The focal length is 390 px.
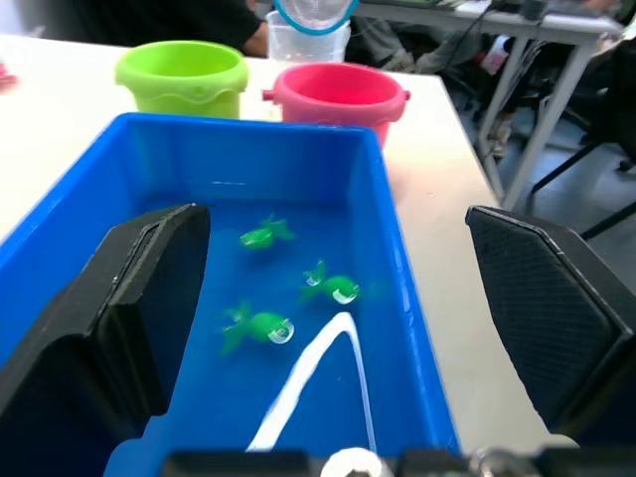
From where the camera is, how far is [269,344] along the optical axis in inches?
8.58

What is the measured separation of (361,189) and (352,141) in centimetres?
3.9

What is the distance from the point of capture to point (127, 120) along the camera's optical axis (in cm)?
27.8

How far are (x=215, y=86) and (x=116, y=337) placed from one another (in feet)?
0.998

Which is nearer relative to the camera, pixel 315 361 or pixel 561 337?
pixel 561 337

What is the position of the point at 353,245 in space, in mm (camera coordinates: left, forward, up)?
(-24, 280, -5)

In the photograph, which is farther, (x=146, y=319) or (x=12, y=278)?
(x=12, y=278)

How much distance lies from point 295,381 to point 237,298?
6.4 centimetres

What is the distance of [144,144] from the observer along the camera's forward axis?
0.957 feet

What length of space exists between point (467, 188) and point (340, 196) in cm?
15.7

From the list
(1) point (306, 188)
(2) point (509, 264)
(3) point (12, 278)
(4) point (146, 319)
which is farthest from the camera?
(1) point (306, 188)

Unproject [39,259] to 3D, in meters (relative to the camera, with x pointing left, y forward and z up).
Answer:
(0.143, 0.197, -0.011)

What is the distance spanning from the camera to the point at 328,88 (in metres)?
0.387

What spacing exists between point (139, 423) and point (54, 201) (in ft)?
0.619

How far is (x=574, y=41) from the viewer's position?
3.400 ft

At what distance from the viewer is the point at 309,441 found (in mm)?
184

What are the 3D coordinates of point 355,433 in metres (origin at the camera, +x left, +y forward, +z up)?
(-0.017, 0.187, -0.094)

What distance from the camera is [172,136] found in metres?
0.291

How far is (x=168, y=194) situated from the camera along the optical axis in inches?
12.43

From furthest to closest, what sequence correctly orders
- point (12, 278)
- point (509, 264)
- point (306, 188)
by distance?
point (306, 188), point (12, 278), point (509, 264)

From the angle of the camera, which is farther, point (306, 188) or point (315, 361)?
point (306, 188)

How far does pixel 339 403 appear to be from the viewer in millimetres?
197
